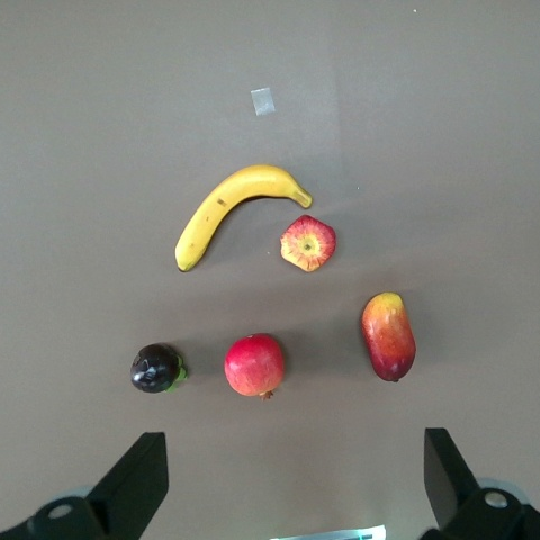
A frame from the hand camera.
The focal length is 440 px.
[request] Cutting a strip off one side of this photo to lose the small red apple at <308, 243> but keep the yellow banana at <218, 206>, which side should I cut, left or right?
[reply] Right.
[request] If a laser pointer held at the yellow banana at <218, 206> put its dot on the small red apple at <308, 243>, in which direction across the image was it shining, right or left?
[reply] Right.
